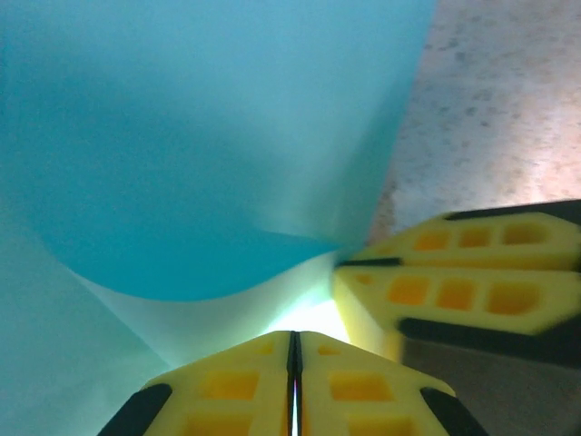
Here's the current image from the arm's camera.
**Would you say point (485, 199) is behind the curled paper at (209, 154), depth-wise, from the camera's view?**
yep

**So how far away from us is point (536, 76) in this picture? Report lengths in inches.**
Looks like 5.5 in.

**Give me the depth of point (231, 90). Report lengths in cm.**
The depth is 7.7 cm.

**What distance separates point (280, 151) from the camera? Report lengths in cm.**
The camera is 8.9 cm from point (280, 151).

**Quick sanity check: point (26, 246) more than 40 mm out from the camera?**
yep

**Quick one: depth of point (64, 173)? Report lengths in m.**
0.065 m from the camera.

